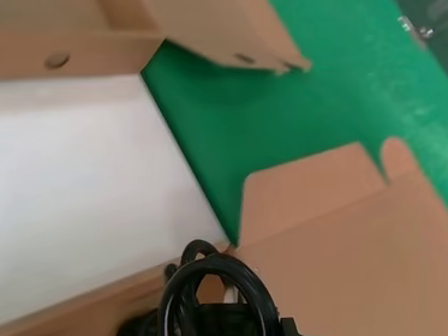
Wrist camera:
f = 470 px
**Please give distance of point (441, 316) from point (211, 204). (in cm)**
20.7 cm

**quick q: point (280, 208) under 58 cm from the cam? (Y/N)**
Y

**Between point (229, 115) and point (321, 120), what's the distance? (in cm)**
12.8 cm

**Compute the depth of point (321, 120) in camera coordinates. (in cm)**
52.6 cm

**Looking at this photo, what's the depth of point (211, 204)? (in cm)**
40.4 cm

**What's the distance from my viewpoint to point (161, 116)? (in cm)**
42.6 cm

